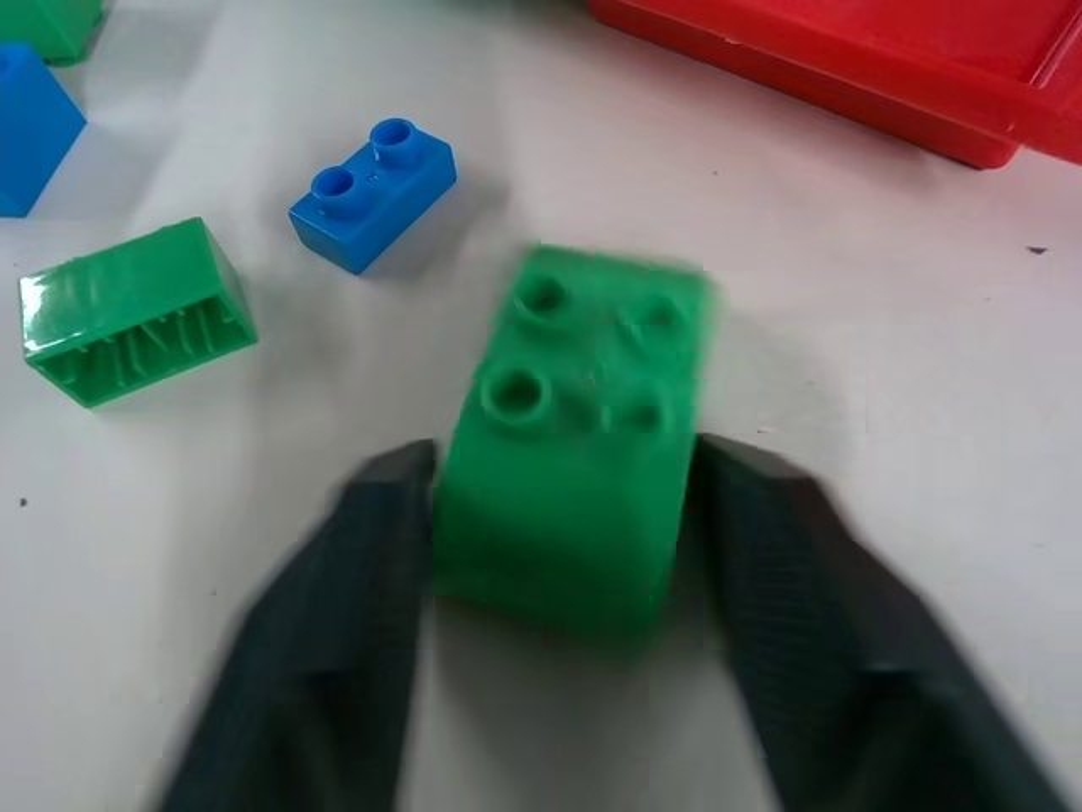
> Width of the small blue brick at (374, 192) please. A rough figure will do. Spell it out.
Eighteen millimetres.
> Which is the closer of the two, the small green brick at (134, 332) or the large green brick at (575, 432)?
The large green brick.
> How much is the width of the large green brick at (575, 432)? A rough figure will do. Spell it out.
Thirty-two millimetres.
